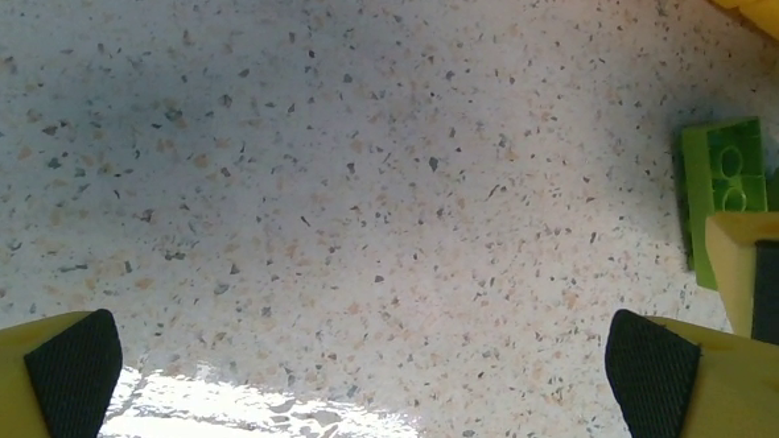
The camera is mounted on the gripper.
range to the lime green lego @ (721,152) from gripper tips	0.18 m
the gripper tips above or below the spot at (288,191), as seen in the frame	below
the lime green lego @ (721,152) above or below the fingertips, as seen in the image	above
